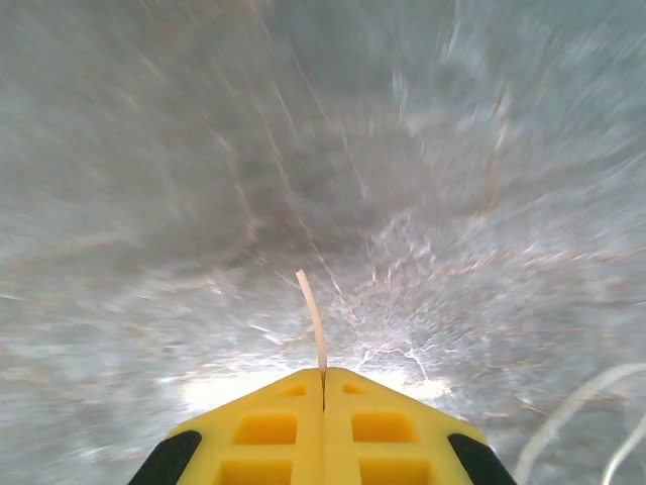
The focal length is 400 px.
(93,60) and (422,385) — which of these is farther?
(422,385)

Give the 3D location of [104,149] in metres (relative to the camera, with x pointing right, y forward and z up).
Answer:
(-0.065, 0.120, 0.029)

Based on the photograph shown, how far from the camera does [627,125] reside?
0.130 meters

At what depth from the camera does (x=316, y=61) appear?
120 millimetres

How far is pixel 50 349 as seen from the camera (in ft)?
0.429

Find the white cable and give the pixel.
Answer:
[313,317]

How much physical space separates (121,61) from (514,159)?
0.126 meters

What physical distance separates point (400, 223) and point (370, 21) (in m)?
0.062

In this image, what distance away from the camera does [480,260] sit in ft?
0.443

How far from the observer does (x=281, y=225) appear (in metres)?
0.128

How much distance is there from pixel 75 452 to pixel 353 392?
4.61 inches

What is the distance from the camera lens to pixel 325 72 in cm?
12.1

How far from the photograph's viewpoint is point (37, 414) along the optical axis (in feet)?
0.442

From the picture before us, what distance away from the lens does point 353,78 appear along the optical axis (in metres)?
0.121

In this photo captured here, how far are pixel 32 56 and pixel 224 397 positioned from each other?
122 millimetres

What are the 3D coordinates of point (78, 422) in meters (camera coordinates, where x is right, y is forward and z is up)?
(-0.083, 0.136, -0.062)

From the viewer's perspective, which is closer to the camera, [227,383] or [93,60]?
[93,60]
